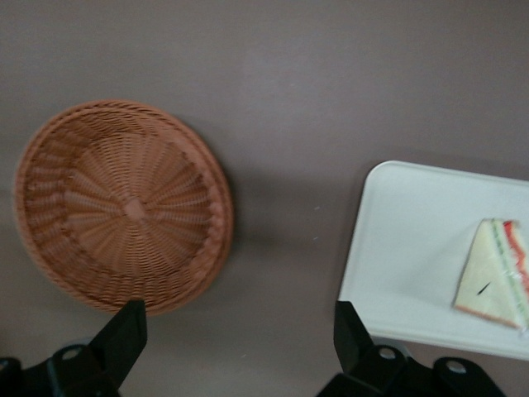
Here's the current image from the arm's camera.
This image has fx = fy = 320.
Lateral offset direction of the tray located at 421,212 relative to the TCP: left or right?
Right.
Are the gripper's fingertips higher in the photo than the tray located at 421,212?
No.
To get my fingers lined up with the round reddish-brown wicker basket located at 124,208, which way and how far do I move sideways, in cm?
19.1 centimeters to the left.
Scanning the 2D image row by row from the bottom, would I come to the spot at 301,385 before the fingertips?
Yes.
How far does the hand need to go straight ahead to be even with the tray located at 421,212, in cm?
28.8 centimeters.
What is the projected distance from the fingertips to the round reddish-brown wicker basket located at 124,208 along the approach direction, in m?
0.301 meters.
